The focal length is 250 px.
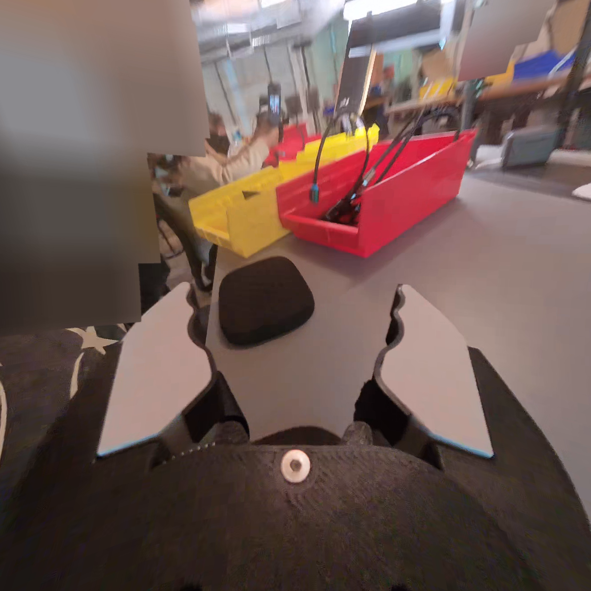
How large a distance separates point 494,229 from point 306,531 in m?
0.443

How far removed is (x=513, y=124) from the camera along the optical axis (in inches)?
74.35

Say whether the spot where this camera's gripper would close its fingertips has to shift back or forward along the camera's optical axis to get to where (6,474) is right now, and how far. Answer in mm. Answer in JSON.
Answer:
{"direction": "forward", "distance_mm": 25}

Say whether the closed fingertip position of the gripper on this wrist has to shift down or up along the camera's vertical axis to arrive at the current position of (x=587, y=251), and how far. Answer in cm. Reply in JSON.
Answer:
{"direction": "up", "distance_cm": 4.0}

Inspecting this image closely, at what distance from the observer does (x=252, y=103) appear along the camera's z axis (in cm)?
476.5

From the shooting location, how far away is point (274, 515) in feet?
0.142

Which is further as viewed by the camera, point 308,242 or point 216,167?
point 216,167

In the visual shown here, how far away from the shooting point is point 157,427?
2.37 inches

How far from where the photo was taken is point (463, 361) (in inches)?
3.11

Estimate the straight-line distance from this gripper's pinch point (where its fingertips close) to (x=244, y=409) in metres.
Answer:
0.148

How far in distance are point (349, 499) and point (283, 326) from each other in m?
0.247

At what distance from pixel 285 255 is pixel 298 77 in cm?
589.5

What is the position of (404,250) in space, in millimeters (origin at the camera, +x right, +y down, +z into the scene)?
(163, -68, 371)

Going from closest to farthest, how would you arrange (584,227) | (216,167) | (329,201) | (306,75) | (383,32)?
(584,227) → (329,201) → (383,32) → (216,167) → (306,75)

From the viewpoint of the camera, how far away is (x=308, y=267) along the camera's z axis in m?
0.404

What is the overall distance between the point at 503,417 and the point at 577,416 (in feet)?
0.558

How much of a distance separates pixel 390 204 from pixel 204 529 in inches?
15.10

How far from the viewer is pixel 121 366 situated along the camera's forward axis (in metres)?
0.076

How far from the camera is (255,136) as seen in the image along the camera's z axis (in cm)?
90.0

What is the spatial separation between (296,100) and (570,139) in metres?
3.548

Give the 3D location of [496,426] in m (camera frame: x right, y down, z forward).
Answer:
(0.050, 0.032, 0.061)

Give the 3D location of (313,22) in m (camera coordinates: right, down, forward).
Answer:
(0.317, -4.900, 4.447)

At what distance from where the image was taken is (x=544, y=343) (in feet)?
0.674

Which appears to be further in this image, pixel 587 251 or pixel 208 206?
pixel 208 206

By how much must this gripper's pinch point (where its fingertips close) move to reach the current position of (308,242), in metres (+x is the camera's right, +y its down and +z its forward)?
(0.025, -0.095, 0.336)

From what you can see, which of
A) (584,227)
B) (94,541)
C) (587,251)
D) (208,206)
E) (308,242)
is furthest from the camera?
(208,206)

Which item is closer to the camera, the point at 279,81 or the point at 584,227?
the point at 584,227
